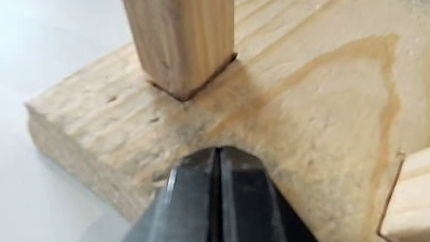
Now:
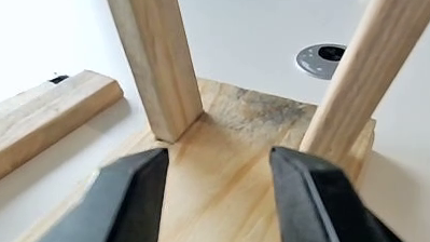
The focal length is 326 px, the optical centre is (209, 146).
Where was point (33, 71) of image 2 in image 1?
out of view
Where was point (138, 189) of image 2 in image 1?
on the gripper
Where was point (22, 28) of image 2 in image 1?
out of view
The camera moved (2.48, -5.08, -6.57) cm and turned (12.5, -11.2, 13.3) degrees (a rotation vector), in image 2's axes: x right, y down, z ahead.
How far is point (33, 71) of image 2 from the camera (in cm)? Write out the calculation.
In image 1: out of view, so can't triangulate
Estimated depth: about 33.6 cm
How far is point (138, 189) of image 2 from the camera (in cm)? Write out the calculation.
In image 1: it moves with the camera, so can't triangulate
Estimated depth: about 7.5 cm
